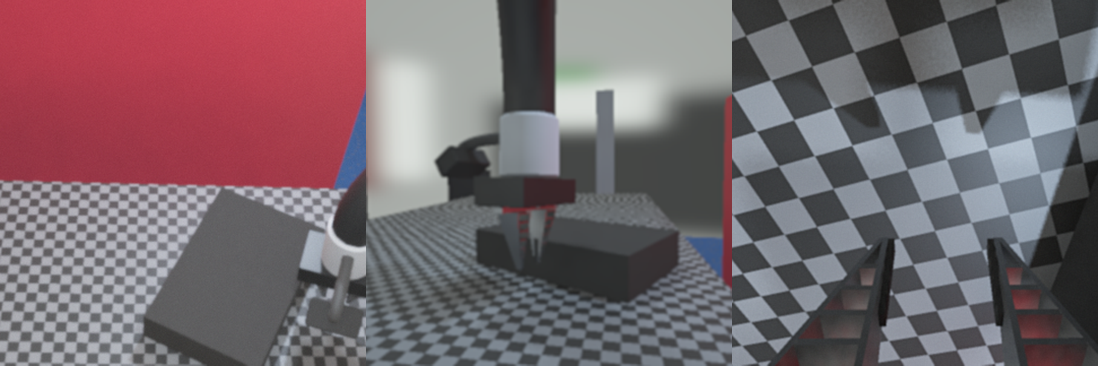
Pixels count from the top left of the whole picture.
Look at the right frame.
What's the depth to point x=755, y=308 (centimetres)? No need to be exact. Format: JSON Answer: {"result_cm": 21}
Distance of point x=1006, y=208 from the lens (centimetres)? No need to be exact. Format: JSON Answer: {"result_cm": 16}
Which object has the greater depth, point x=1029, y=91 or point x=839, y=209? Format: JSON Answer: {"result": "point x=839, y=209"}
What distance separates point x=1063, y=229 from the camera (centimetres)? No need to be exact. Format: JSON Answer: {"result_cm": 16}
